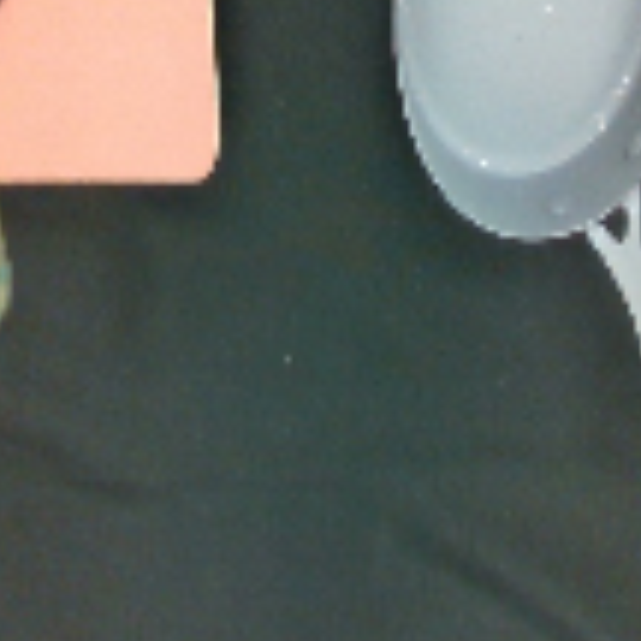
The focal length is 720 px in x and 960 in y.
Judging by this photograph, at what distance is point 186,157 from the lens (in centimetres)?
27.1

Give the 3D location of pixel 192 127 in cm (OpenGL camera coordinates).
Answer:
(-4.7, 5.3, -26.9)

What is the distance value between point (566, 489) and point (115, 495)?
216 millimetres

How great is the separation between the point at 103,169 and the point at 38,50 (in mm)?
37

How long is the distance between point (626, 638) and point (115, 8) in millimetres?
331

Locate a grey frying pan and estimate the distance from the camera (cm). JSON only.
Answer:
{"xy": [531, 80], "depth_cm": 29.0}

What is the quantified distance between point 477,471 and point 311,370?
0.09 metres

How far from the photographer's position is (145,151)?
0.27 metres

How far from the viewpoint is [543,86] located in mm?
291

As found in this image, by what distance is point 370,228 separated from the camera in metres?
0.31

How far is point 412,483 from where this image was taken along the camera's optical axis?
13.66 inches

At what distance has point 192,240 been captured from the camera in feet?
1.01

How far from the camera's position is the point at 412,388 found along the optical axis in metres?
0.33

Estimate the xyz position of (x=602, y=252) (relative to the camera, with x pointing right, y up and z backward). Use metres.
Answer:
(0.109, 0.020, -0.280)

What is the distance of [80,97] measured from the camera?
10.46 inches
